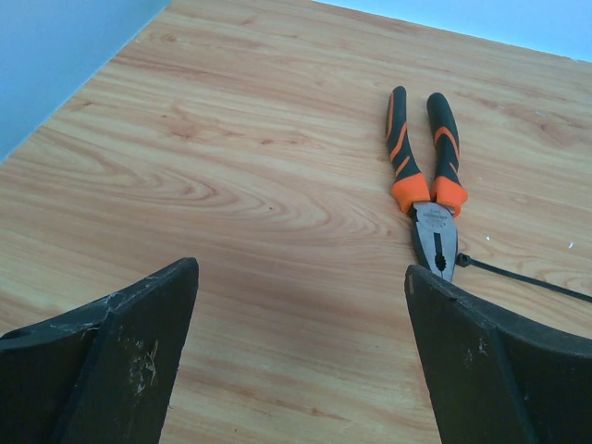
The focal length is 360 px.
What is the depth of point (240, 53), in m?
0.373
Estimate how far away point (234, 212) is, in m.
0.257
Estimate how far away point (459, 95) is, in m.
0.364
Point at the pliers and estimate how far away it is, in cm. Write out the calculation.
Location: (432, 210)
Edge pixels: (391, 188), (457, 178)
Size in the image = √((457 - 391)² + (188 - 178)²) = 67 px
Physical size ≈ 5.0 cm
Distance = focal length · physical size / size in the image = 360 · 5.0 / 67 = 26.9 cm
